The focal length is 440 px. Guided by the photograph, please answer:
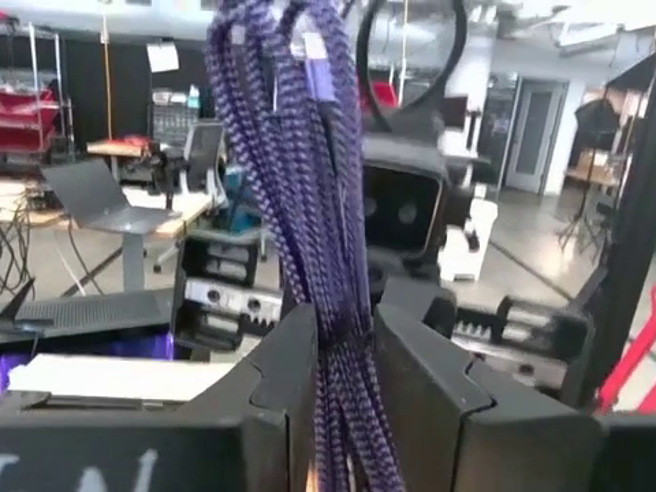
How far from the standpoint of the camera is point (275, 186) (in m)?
0.094

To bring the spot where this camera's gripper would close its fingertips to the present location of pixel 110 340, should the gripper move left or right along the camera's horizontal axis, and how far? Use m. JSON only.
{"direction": "left", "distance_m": 0.578}

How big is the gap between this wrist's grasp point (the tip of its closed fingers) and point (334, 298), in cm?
1.4

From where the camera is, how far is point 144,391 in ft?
2.038

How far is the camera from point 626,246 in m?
0.488

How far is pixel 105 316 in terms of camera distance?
46.39 inches

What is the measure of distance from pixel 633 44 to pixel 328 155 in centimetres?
543.1

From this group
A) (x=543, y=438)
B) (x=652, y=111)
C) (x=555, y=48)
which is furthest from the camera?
(x=555, y=48)

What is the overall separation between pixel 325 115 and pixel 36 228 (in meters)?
1.994

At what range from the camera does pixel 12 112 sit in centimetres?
341.7

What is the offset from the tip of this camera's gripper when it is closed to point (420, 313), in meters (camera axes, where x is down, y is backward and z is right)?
(0.006, -0.064, 0.030)

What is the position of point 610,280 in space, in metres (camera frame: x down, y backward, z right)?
(0.039, -0.501, 0.312)

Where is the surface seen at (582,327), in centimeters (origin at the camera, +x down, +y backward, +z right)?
(3.4, -19.0, 10.7)

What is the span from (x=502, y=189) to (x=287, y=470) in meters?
5.338

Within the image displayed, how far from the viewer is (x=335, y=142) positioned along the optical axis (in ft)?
0.312

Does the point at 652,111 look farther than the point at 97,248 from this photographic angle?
No

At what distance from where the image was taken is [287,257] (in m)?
0.097

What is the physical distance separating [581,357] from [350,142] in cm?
15.4

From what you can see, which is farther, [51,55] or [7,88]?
[51,55]

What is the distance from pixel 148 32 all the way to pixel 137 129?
889mm

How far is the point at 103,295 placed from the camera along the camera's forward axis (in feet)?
4.246

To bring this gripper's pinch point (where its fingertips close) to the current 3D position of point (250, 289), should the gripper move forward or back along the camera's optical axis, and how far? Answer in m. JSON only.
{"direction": "forward", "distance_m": 0.103}

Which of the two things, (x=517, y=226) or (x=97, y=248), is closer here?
(x=97, y=248)

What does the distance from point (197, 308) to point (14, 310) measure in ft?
3.759

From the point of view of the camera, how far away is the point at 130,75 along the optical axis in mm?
3861

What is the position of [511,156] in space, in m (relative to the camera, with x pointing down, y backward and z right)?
(-0.978, -4.916, 2.000)

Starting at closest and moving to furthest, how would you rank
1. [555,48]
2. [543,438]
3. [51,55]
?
[543,438] < [51,55] < [555,48]
